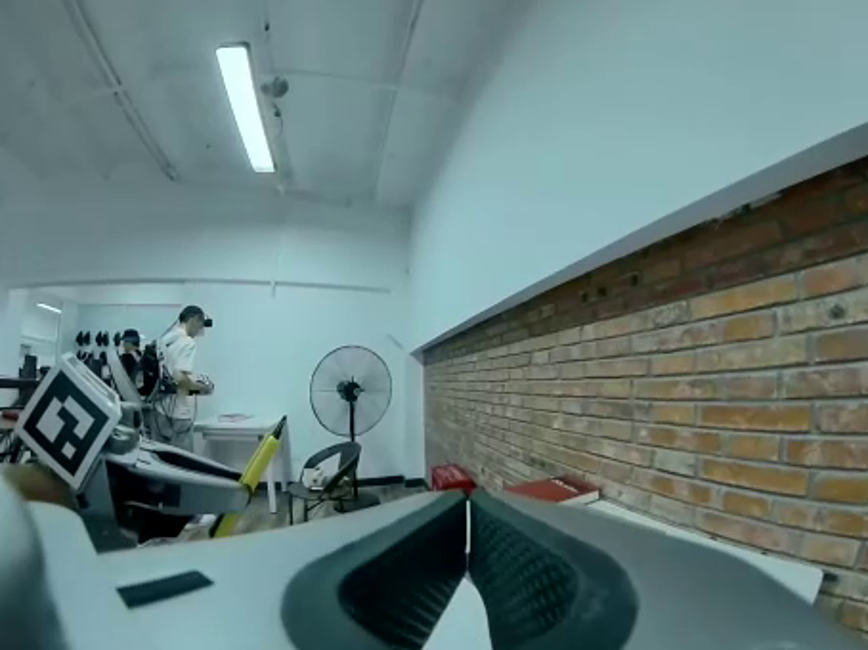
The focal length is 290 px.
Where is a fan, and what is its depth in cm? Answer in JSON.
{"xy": [352, 387], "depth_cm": 226.3}
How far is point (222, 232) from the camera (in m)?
2.413
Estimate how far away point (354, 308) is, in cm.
279.9
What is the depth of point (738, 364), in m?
0.449
